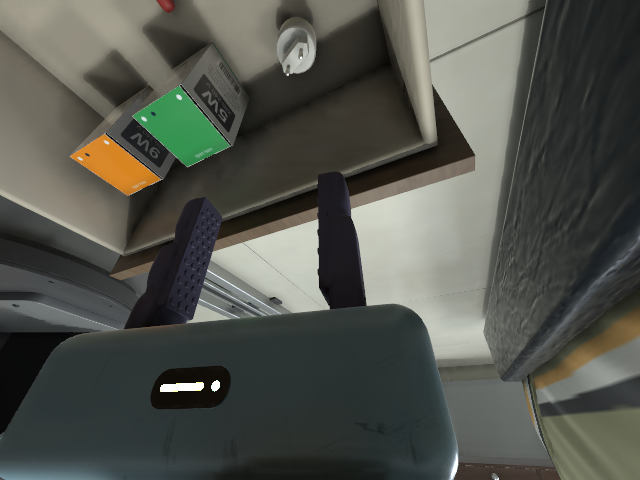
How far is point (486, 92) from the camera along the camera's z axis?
0.405 m

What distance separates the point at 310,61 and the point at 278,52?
0.033 metres

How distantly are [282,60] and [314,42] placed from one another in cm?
3.7

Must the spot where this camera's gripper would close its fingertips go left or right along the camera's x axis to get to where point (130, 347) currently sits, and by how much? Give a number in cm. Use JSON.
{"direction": "left", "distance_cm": 4.9}

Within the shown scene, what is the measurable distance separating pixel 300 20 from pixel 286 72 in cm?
6.4

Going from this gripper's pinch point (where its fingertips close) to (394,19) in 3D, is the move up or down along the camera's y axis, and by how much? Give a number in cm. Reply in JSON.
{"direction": "up", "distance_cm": 13.5}

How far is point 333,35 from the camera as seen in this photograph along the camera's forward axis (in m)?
0.276

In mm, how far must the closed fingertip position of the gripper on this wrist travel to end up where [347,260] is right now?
48

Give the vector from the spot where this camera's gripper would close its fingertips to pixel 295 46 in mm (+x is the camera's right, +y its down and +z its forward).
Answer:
(-23, -158, 120)

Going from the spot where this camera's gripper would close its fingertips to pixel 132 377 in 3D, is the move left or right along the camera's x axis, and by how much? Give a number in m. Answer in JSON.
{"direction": "left", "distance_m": 0.045}

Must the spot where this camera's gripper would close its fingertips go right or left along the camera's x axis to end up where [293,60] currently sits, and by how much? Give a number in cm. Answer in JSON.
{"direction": "left", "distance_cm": 2.6}

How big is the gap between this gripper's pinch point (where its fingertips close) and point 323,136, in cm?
17.7

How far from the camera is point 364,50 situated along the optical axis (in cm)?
28.7

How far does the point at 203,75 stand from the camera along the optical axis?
0.248m

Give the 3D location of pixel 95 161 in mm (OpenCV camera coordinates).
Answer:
(-249, -87, 278)

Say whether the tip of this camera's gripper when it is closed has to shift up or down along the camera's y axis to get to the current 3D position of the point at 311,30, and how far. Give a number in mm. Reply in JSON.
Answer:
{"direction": "up", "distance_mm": 188}

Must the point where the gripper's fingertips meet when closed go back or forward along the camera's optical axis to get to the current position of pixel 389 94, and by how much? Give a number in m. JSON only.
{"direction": "forward", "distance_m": 0.143}

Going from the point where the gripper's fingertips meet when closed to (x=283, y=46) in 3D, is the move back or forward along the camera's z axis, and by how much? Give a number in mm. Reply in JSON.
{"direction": "forward", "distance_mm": 135}

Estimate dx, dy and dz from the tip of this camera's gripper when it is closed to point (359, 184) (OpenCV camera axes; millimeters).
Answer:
(34, -24, 104)

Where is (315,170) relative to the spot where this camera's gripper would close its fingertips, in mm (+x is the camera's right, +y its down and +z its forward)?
(-5, -43, 126)
